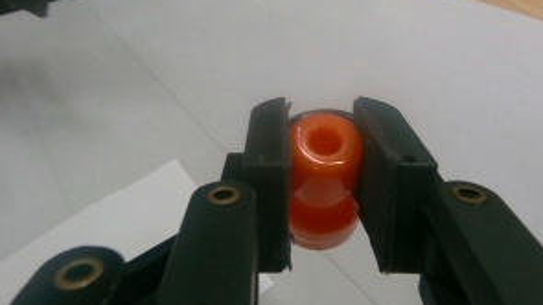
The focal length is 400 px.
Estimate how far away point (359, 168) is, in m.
0.092
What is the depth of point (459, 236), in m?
0.060
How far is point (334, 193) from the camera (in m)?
0.093
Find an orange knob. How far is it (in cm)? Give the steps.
Location: (326, 144)
Opposite edges: (324, 249), (327, 115)
Span in pixels = √((327 - 324)² + (249 - 115)²) = 134 px
Actual span ≈ 3.3 cm
Depth = focal length · actual span / span in pixels = 400 · 3.3 / 134 = 9.9 cm
